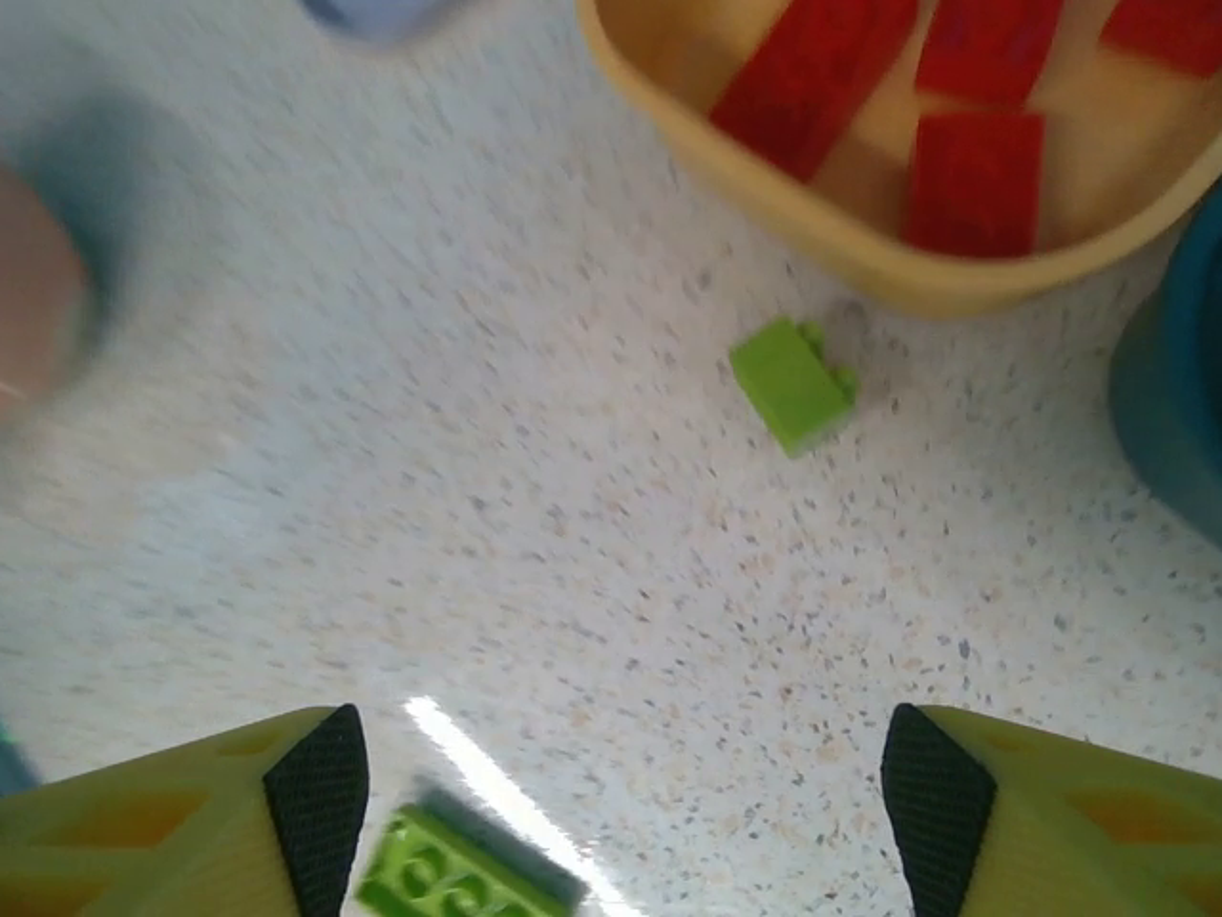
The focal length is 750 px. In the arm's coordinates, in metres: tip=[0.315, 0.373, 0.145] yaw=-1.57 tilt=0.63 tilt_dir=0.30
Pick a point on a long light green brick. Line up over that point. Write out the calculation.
Long light green brick: pixel (447, 875)
Going straight down, the gripper lands at: (718, 642)
Gap right in the image ≈ -0.084 m
Gap up in the image ≈ -0.071 m
Image right, in the arm's axes = (cos(yaw), sin(yaw)) = (cos(-1.57), sin(-1.57)) = (0.001, -1.000)
Image up, in the arm's axes = (-sin(yaw), cos(yaw)) = (1.000, 0.001)
Move = gap right × image right + gap up × image up = -0.084 × (0.001, -1.000) + (-0.071) × (1.000, 0.001) = (-0.071, 0.084) m
New position = tip + move = (0.315, 0.373) + (-0.071, 0.084) = (0.244, 0.457) m
Distance to move = √((-0.071)² + 0.084²) = 0.110 m
Lined up before moving (within 0.02 m)? 0.110 ≥ 0.02, so no
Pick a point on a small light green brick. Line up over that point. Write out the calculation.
Small light green brick: pixel (791, 384)
Going straight down, the gripper lands at: (718, 642)
Gap right in the image ≈ 0.024 m
Gap up in the image ≈ 0.071 m
Image right, in the arm's axes = (cos(yaw), sin(yaw)) = (cos(-1.57), sin(-1.57)) = (0.001, -1.000)
Image up, in the arm's axes = (-sin(yaw), cos(yaw)) = (1.000, 0.001)
Move = gap right × image right + gap up × image up = 0.024 × (0.001, -1.000) + 0.071 × (1.000, 0.001) = (0.071, -0.024) m
New position = tip + move = (0.315, 0.373) + (0.071, -0.024) = (0.386, 0.349) m
Distance to move = √(0.071² + (-0.024)²) = 0.075 m
Lined up before moving (within 0.02 m)? 0.075 ≥ 0.02, so no
